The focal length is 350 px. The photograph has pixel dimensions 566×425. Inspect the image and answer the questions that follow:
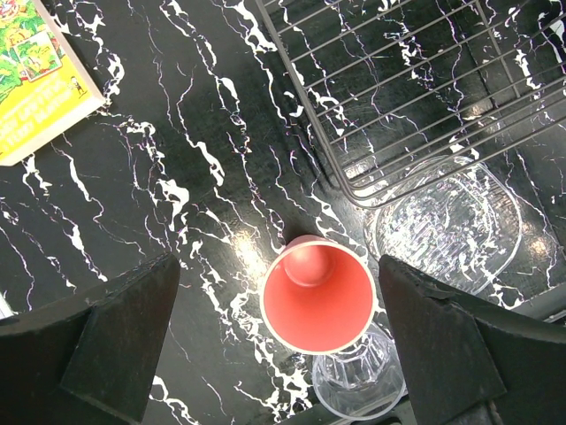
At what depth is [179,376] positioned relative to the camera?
40.0 centimetres

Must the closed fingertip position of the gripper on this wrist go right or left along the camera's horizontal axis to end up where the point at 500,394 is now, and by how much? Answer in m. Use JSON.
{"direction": "right", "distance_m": 0.045}

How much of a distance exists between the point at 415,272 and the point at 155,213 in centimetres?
32.7

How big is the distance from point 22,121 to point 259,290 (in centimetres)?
30.7

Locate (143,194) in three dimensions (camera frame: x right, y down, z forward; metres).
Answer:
(-0.156, -0.024, 0.382)

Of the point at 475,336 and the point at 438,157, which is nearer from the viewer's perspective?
the point at 475,336

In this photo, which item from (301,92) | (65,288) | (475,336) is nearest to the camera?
(475,336)

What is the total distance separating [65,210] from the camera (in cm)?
38.5

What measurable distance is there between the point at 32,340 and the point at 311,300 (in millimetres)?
306

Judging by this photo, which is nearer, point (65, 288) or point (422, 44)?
point (422, 44)

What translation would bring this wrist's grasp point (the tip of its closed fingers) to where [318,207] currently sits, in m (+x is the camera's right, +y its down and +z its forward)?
(0.040, -0.028, 0.230)

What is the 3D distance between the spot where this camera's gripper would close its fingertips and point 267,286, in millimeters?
124

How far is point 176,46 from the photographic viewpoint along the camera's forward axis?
36.8cm

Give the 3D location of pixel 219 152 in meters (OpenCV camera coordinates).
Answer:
(-0.070, -0.069, 0.376)

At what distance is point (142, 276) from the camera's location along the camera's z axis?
0.112 meters

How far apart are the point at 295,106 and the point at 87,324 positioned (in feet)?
1.080

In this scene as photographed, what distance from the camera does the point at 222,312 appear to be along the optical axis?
1.286 feet

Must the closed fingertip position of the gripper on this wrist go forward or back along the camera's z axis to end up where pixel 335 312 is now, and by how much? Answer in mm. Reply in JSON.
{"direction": "forward", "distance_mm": 157}

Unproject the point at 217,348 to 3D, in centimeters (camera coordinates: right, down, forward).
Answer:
(-7.6, 15.3, 39.6)

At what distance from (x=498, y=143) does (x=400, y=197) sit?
122 millimetres

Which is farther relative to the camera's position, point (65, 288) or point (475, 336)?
point (65, 288)

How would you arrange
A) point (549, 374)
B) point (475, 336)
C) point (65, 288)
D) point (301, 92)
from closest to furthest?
point (549, 374) < point (475, 336) < point (301, 92) < point (65, 288)

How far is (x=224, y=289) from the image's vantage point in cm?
39.0

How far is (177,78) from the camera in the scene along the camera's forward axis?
0.371m

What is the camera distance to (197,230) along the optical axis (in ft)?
1.261

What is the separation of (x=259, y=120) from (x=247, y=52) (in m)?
0.073

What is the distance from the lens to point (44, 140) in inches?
14.55
